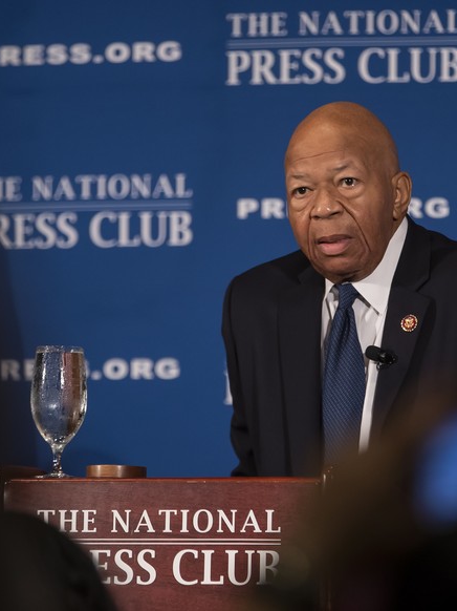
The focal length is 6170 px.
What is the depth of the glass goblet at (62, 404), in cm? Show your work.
Opposite edges: (58, 346), (58, 477)
Real size ≈ 16.3 cm
Size in the image = 477 - 346 = 131 px
Depth = focal length · real size / size in the image = 6170 · 16.3 / 131 = 767.7 cm
